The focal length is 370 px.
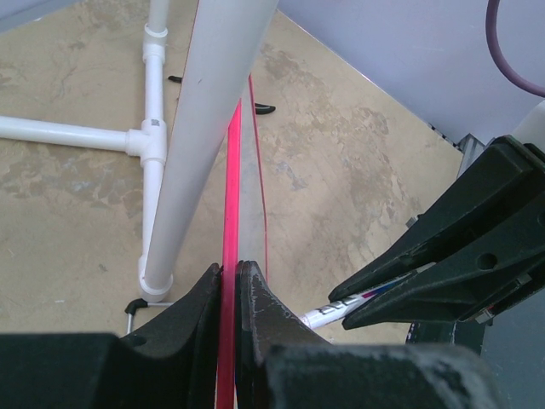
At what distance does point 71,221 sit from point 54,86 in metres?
0.205

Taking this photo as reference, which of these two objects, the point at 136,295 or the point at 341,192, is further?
the point at 341,192

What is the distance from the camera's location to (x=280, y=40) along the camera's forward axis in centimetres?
72.4

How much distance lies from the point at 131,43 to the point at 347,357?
0.641 metres

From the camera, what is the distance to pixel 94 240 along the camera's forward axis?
40.6 centimetres

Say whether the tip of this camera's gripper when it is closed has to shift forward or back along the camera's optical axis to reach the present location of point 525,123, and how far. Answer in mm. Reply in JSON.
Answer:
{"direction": "forward", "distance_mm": 47}

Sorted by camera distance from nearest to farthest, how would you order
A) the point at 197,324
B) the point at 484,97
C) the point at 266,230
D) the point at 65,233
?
the point at 197,324
the point at 65,233
the point at 266,230
the point at 484,97

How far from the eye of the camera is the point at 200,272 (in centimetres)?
44.2

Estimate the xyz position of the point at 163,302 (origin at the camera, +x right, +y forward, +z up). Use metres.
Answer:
(-0.123, 0.404, -0.110)

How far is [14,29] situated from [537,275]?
0.653 m

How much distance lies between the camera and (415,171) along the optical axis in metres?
0.697

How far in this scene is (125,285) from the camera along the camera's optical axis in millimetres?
397

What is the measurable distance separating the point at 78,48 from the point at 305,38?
44.1 centimetres

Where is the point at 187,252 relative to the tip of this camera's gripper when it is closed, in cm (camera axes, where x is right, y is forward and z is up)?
(-8.9, 29.7, -3.4)

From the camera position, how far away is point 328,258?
52.3 cm

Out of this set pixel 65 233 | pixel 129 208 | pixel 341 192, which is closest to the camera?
pixel 65 233

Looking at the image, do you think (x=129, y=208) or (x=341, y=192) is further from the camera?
(x=341, y=192)

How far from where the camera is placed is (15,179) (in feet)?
1.317

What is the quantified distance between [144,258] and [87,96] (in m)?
0.253

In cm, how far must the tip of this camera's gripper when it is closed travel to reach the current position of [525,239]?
13.7

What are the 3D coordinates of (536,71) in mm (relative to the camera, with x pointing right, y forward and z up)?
(474, 677, 239)

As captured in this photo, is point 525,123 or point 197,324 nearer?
point 197,324

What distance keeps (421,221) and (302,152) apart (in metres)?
0.411

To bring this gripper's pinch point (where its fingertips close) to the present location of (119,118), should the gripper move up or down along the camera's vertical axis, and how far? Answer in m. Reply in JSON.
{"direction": "up", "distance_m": 0.144}

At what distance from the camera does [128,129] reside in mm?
493

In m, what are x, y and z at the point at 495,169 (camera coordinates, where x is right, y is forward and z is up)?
(0.111, 0.188, 0.017)

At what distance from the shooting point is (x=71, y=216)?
1.338 ft
